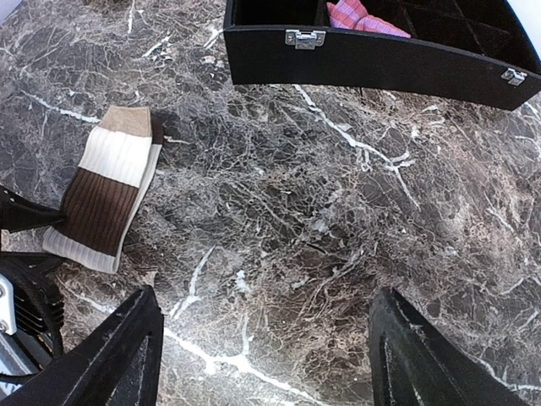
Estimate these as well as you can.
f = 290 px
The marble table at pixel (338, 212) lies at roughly 240 millimeters from the camera.
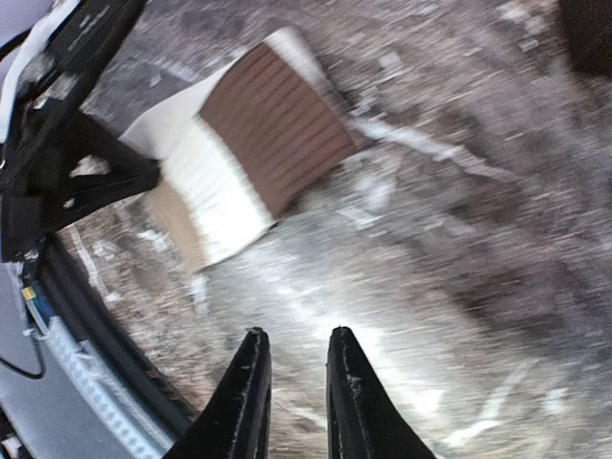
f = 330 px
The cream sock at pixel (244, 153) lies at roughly 174 millimeters from the camera.
